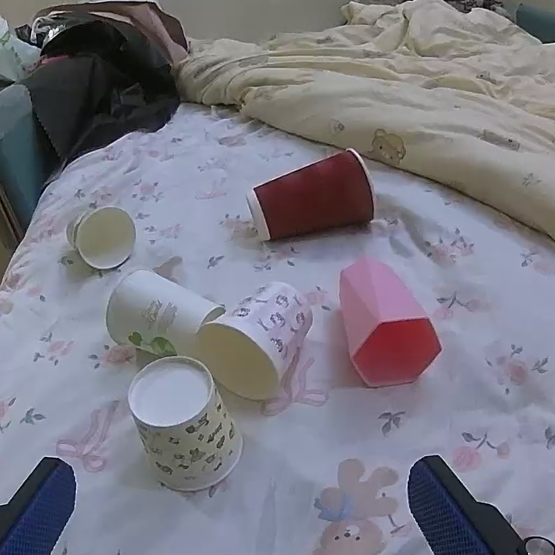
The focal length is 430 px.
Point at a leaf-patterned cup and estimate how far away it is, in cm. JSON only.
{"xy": [186, 429], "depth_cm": 24.3}
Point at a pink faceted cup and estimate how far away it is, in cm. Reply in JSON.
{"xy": [387, 325], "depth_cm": 27.4}
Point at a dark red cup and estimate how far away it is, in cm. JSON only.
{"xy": [314, 204], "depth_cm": 43.0}
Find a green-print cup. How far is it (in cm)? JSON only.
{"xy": [103, 237], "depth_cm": 46.4}
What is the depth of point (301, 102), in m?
0.613
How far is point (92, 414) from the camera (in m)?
0.332
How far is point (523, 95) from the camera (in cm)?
55.6
